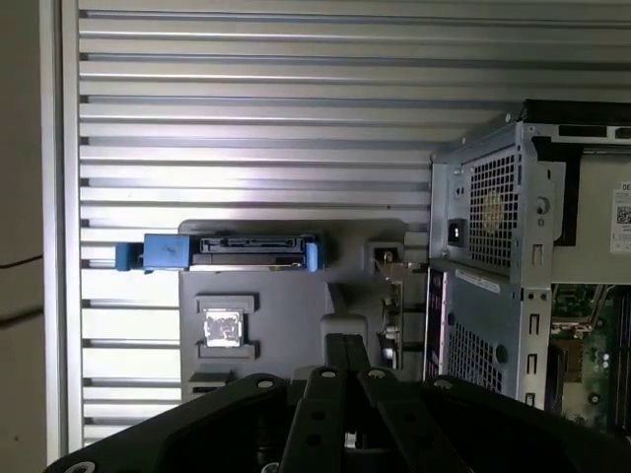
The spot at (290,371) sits 14.9 inches from the camera.
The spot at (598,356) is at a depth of 14.7 inches.
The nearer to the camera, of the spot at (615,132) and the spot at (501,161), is the spot at (615,132).
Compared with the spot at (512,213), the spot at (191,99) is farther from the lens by 4.8 inches.
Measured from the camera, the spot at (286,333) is 14.7 inches away.
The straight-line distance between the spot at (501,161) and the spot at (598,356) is 9.9 inches.
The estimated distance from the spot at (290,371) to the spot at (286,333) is 1.5 inches.
